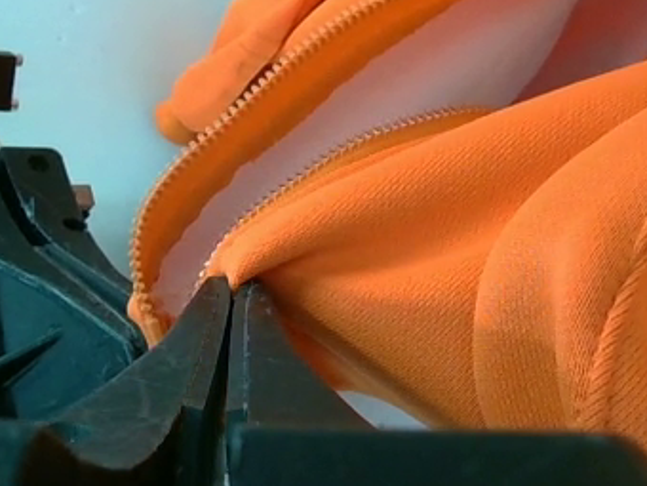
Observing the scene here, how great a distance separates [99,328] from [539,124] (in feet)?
0.37

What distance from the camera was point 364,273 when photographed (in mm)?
147

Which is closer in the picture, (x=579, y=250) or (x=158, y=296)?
(x=579, y=250)

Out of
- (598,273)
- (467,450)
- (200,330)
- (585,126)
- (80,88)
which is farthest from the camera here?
(80,88)

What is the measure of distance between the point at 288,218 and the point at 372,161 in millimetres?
23

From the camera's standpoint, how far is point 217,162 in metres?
0.17

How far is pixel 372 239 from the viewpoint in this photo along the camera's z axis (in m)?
0.15

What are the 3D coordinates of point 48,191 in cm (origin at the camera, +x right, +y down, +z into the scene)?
(-9.3, -1.7, 24.5)

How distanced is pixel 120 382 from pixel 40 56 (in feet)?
2.11

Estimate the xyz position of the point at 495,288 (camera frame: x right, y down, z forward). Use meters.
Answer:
(0.031, 0.008, 0.140)

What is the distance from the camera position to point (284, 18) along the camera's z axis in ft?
1.93

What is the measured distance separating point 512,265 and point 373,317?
0.03 meters

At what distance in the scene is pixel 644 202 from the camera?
0.14 meters

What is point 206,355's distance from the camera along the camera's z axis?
102 mm

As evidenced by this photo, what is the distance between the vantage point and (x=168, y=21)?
70.3 centimetres

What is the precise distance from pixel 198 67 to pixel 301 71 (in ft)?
1.75

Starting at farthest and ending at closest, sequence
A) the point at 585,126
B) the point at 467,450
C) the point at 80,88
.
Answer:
the point at 80,88
the point at 585,126
the point at 467,450

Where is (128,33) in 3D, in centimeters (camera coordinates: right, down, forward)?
(-18.6, -19.9, 68.9)

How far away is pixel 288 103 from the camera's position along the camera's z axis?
168 mm

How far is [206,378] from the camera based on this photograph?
3.72 inches

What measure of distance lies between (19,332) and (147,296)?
0.06m

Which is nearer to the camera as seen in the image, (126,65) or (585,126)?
(585,126)

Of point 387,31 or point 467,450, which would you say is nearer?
point 467,450
